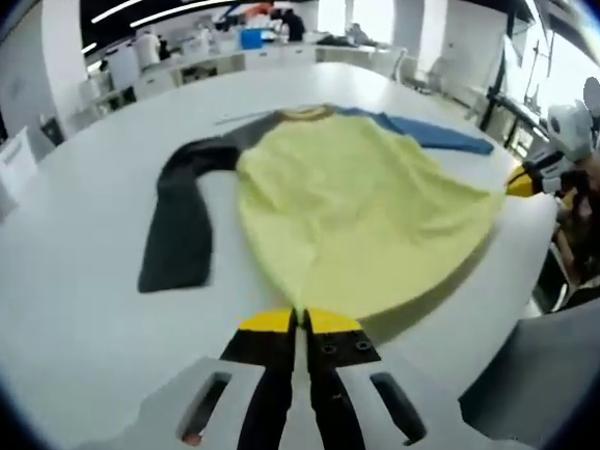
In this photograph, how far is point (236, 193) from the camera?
269 mm

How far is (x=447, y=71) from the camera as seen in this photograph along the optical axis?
2226mm

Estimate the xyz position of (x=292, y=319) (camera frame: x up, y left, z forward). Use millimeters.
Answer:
(-46, 4, 100)

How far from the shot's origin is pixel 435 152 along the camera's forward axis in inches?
13.80

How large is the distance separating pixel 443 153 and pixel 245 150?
37.0 cm

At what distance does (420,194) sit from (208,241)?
0.263 meters

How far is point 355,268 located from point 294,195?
11.4 centimetres

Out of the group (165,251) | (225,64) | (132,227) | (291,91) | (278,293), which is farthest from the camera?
(225,64)

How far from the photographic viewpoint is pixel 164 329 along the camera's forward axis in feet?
0.518

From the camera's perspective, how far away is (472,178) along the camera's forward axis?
12.02 inches

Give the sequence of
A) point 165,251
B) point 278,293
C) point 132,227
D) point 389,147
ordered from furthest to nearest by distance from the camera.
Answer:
point 389,147 → point 132,227 → point 165,251 → point 278,293

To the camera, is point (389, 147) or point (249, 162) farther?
point (389, 147)

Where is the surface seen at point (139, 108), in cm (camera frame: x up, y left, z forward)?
(43.8, 61.4, 58.8)

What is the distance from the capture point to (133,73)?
1260 mm

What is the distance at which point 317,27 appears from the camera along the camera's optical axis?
155.62 inches

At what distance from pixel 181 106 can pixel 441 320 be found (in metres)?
0.752

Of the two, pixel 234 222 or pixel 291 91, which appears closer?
pixel 234 222

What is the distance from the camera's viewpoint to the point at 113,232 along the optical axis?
224mm

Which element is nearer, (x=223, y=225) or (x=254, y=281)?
(x=254, y=281)

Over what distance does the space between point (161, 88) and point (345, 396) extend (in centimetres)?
241.8

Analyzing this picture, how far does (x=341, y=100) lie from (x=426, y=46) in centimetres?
413.5

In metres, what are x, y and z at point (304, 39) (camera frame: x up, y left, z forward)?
(2.692, -0.079, 2.382)

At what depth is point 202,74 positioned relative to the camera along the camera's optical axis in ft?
10.909
